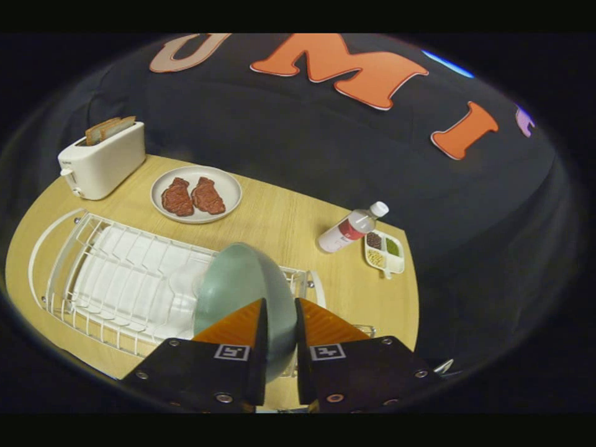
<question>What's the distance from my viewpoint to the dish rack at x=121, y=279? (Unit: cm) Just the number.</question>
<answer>22.7</answer>
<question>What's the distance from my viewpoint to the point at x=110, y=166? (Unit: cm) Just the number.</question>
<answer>25.8</answer>
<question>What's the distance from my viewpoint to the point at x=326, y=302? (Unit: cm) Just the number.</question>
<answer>39.9</answer>
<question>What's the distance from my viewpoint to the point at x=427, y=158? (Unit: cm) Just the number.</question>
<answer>47.0</answer>
